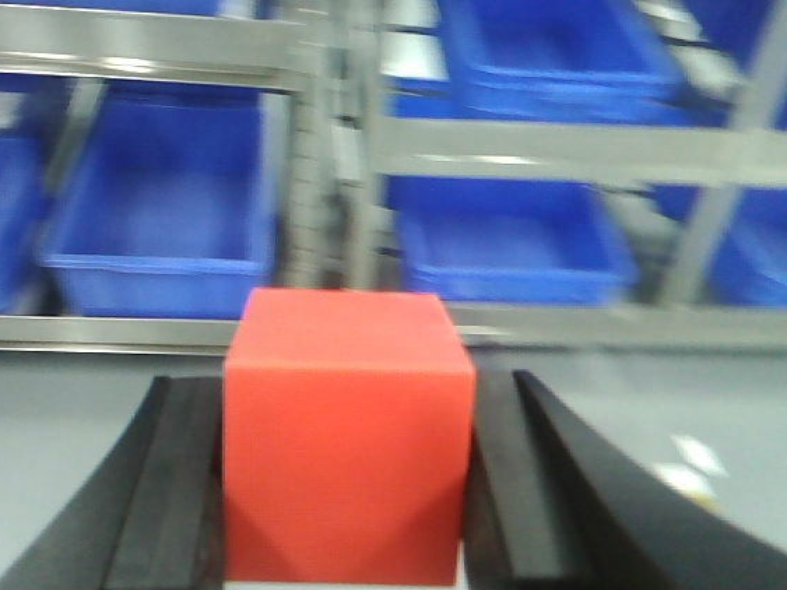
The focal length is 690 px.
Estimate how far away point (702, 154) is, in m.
1.141
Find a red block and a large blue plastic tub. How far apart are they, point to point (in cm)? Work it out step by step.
Red block: pixel (350, 383), depth ≈ 9.4 cm
Large blue plastic tub: pixel (164, 222), depth ≈ 145.1 cm
Gap in the image plane ≈ 37.2 cm
Depth gap = 145.1 - 9.4 = 135.7 cm
Total distance = sqrt(gap in the image plane^2 + depth gap^2) = sqrt(37.2^2 + 135.7^2) = 140.7 cm
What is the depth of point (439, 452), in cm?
9.8
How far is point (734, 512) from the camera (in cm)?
123.9
